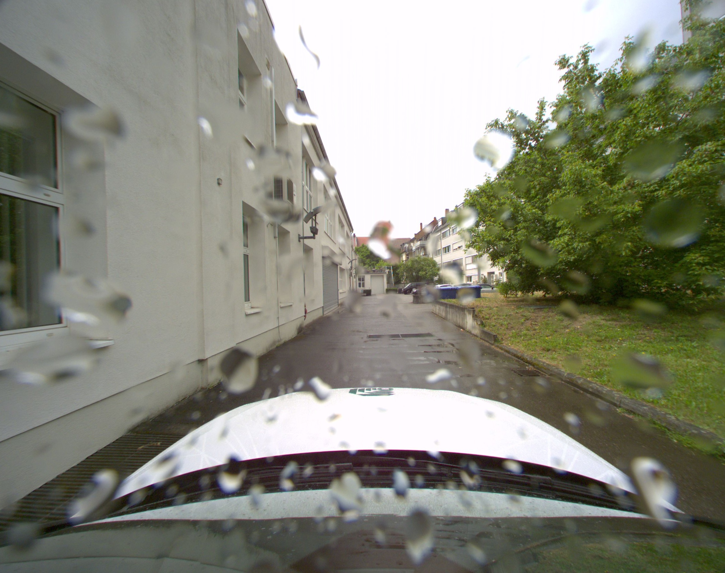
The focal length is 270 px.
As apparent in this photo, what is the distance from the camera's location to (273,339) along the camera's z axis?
275 inches

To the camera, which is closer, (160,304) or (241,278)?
(160,304)

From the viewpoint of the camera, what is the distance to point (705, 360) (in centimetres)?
427

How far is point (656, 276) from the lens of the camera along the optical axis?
679 cm

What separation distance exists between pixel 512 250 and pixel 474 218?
6.25 feet

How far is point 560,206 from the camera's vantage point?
24.0 ft

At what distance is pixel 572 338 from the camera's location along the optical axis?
605cm

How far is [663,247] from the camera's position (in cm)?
814

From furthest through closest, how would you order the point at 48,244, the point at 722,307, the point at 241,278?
the point at 722,307, the point at 241,278, the point at 48,244

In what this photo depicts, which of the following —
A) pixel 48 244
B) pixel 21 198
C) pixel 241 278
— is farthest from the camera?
pixel 241 278

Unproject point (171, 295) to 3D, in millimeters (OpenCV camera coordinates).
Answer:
(-2556, 140, 3544)

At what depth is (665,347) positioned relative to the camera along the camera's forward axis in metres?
4.86

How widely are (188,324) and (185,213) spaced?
153 centimetres

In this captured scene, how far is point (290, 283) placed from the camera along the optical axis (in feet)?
28.6

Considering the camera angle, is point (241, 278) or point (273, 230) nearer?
point (241, 278)

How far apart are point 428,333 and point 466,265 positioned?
3978 cm

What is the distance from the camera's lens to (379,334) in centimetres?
907

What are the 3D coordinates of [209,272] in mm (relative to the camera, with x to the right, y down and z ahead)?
(-2452, -198, 4217)

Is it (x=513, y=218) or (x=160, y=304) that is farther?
(x=513, y=218)

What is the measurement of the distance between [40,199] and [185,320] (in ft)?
6.11

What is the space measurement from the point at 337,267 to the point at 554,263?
602 inches

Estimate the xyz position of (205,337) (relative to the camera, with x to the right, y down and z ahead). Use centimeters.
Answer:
(-243, 78, 407)

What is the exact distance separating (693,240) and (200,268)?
11427mm
